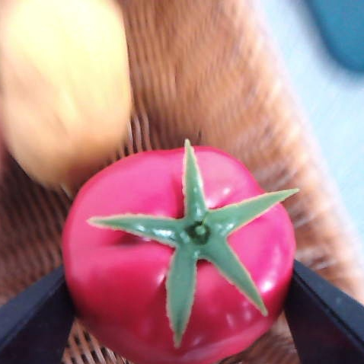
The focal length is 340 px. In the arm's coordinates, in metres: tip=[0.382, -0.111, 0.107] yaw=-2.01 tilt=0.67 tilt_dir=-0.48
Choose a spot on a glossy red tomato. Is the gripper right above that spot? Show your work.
Glossy red tomato: pixel (182, 251)
Spot straight below the gripper: (183, 266)
Error right in the picture ≈ -0.001 m
Error up in the picture ≈ 0.003 m
Picture right, in the arm's axes = (cos(yaw), sin(yaw)) = (cos(-2.01), sin(-2.01)) = (-0.425, -0.905)
Picture up, in the arm's axes = (-sin(yaw), cos(yaw)) = (0.905, -0.425)
Move = error right * picture right + error up * picture up = -0.001 * (-0.425, -0.905) + 0.003 * (0.905, -0.425) = (0.003, 0.000) m
Target = tip + move = (0.382, -0.111) + (0.003, 0.000) = (0.385, -0.111) m
Length of the move = sqrt(0.003^2 + 0.000^2) = 0.003 m
Lined up (within 0.02 m)? 0.003 < 0.02, so yes
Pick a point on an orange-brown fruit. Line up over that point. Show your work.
Orange-brown fruit: pixel (61, 84)
Spot straight below the gripper: (183, 266)
Error right in the picture ≈ -0.049 m
Error up in the picture ≈ 0.071 m
Picture right, in the arm's axes = (cos(yaw), sin(yaw)) = (cos(-2.01), sin(-2.01)) = (-0.425, -0.905)
Picture up, in the arm's axes = (-sin(yaw), cos(yaw)) = (0.905, -0.425)
Move = error right * picture right + error up * picture up = -0.049 * (-0.425, -0.905) + 0.071 * (0.905, -0.425) = (0.085, 0.014) m
Target = tip + move = (0.382, -0.111) + (0.085, 0.014) = (0.467, -0.097) m
Length of the move = sqrt(0.085^2 + 0.014^2) = 0.086 m
Lined up before moving (within 0.02 m)? 0.086 >= 0.02, so no
